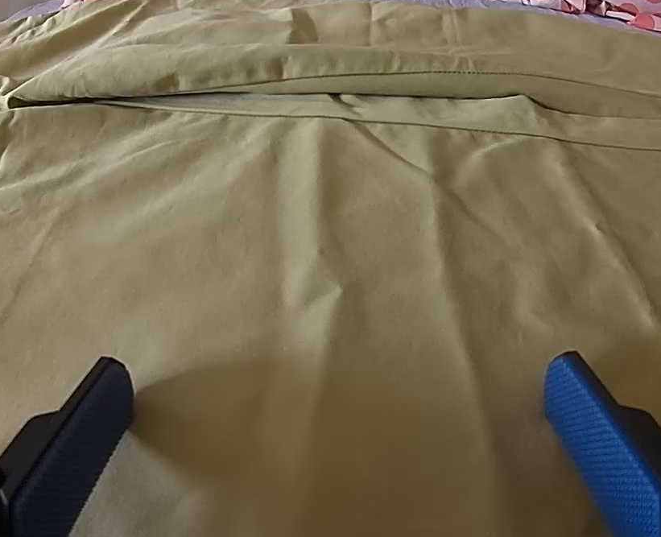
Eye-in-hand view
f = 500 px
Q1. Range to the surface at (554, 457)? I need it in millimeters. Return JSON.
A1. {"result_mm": 98}

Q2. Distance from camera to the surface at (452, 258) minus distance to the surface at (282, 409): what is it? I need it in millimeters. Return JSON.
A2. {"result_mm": 34}

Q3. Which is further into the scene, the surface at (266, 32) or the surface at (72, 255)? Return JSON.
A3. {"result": "surface at (266, 32)"}

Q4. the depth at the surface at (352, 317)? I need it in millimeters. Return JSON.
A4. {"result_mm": 130}

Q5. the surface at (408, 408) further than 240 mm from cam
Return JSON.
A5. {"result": false}

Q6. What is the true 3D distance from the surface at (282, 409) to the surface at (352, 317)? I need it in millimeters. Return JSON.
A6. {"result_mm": 32}

